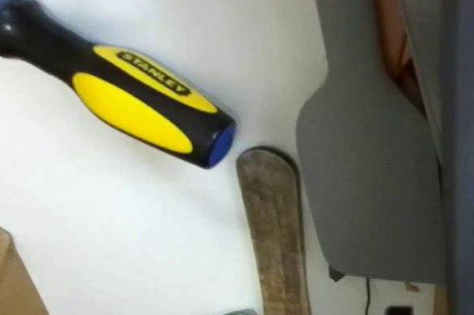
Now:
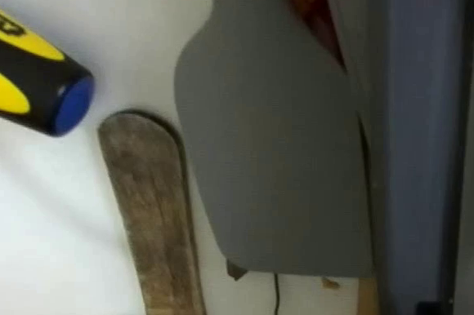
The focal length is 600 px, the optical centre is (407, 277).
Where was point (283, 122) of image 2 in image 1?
[377, 159]
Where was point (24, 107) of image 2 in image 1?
[188, 148]
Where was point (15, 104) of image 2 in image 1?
[182, 145]
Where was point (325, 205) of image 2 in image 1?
[408, 224]
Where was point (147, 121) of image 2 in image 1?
[273, 155]
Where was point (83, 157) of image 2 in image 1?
[223, 182]
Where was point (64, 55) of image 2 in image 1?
[217, 108]
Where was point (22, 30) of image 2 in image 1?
[189, 91]
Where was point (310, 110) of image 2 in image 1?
[398, 150]
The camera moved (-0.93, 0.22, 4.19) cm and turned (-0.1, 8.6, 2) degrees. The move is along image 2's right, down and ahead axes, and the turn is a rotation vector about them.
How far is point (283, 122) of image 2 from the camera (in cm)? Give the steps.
In image 1: (377, 159)
Lens distortion: small
Without the rotation = (377, 159) rotated by (0.1, -8.6, -2) degrees = (281, 158)
Disparity in y = 158 - 122 = 36 px
Pixels from centre = 158 - 277 = -119 px
Depth = (focal length × move down - pixels from centre × move ahead) / disparity = (600 × 0.22 - (-119) × 4.19) / 36 = (132 - (-498.61)) / 36 = 630.61 / 36 = 17.5 cm
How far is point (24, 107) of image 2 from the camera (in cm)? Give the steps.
In image 1: (188, 148)
Lens distortion: small
Without the rotation = (188, 148) rotated by (0.1, -8.6, -2) degrees = (74, 148)
Disparity in x = 74 - 24 = 50 px
Pixels from centre = 74 - 407 = -333 px
Depth = (focal length × move right - pixels from centre × move ahead) / disparity = (600 × (-0.93) - (-333) × 4.19) / 50 = (-558 - (-1395.27)) / 50 = 837.27 / 50 = 16.7 cm
